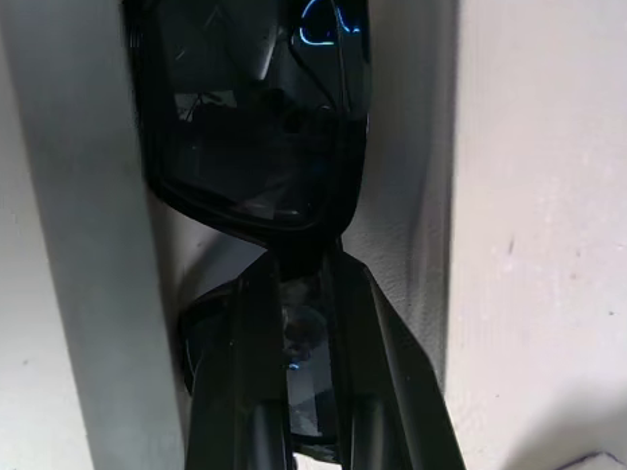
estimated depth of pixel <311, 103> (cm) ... 11.6
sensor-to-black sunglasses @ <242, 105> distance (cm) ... 11.3
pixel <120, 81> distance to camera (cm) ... 11.3
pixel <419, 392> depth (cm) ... 8.7
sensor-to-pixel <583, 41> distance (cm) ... 20.0
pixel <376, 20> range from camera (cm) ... 15.3
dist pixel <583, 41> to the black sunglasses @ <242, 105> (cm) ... 14.8
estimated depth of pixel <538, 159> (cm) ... 20.6
